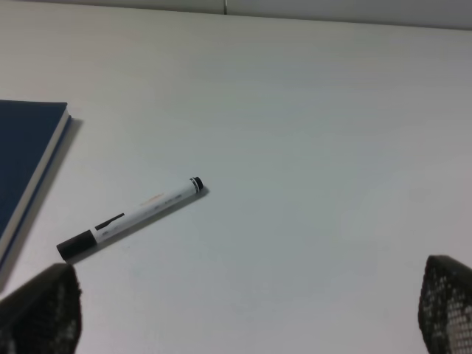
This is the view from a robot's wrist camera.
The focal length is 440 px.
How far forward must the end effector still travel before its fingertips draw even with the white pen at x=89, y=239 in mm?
About 250 mm.
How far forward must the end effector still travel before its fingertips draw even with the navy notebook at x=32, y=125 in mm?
About 363 mm.
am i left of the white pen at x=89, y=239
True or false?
False.
